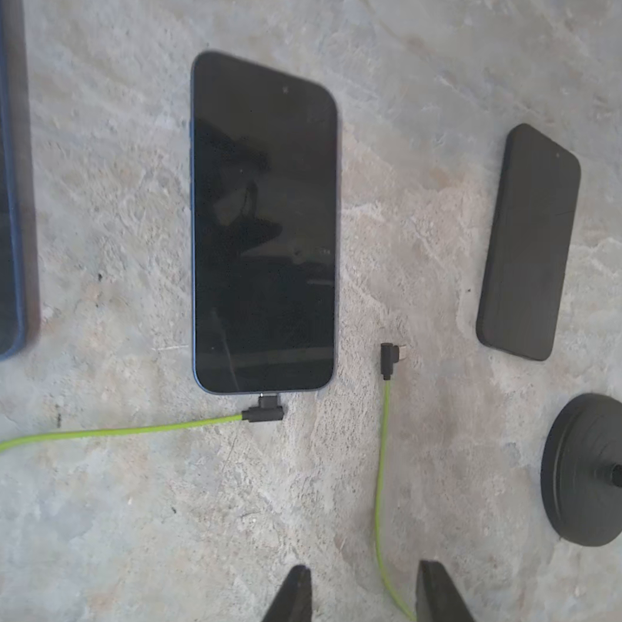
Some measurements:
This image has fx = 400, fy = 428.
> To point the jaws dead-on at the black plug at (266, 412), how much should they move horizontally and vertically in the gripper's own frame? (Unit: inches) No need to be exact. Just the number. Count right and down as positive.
(-2, 1)
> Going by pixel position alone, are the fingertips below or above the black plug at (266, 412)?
below
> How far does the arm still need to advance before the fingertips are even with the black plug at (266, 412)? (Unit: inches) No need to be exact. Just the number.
4
